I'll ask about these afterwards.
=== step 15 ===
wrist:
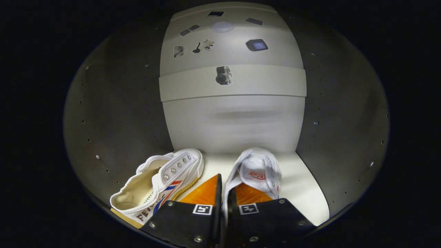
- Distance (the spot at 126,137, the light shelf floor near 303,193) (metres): 0.322
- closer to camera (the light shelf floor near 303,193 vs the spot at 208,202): spot at 208,202
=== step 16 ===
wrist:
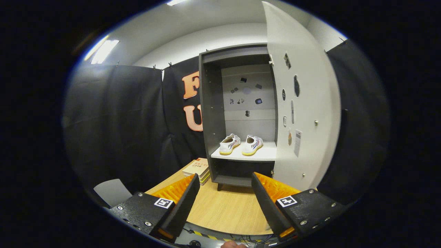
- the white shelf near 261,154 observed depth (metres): 0.504
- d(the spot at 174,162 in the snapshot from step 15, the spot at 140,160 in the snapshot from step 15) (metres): 0.099
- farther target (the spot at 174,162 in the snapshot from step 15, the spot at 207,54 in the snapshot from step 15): spot at 207,54 in the snapshot from step 15
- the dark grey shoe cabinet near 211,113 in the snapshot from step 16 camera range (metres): 0.592
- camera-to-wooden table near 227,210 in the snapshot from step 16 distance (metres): 0.431
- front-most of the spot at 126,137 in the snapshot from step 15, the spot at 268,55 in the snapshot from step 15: spot at 126,137 in the snapshot from step 15
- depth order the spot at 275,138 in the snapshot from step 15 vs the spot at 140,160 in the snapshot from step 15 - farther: spot at 275,138 in the snapshot from step 15
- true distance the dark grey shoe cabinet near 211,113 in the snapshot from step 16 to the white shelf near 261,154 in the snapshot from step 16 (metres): 0.352
